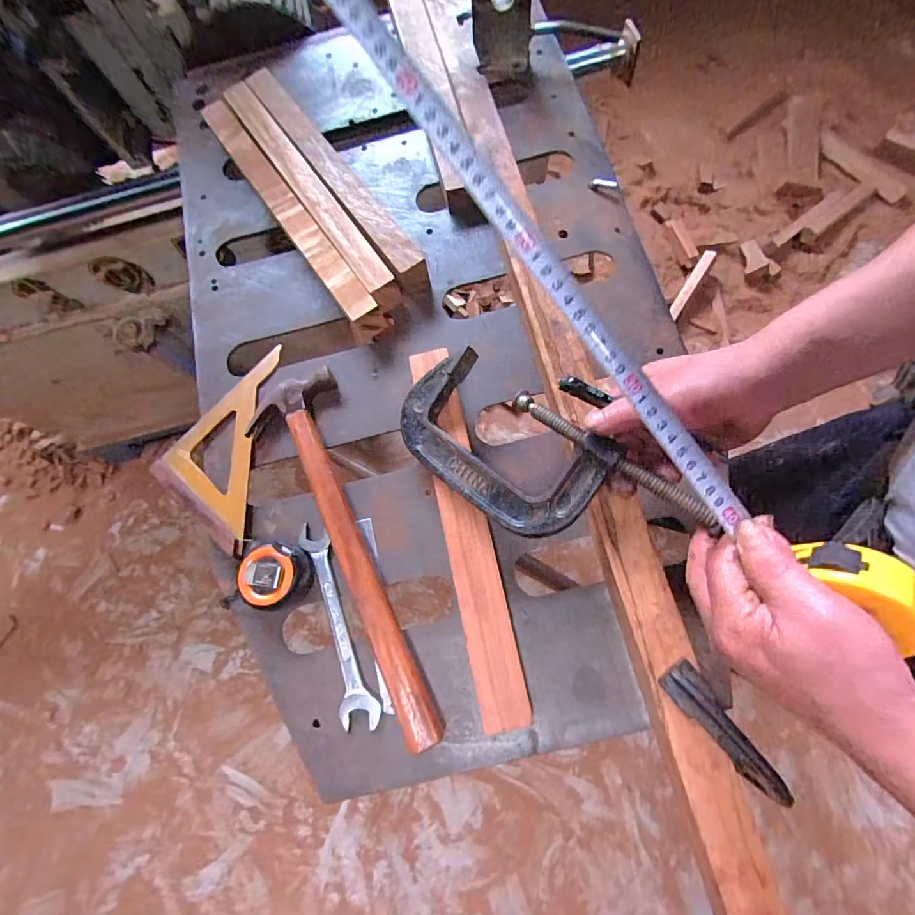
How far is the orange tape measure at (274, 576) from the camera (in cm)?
41.7
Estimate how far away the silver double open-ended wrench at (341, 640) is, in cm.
41.4
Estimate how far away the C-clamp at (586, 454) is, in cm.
37.6
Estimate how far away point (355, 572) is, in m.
0.403
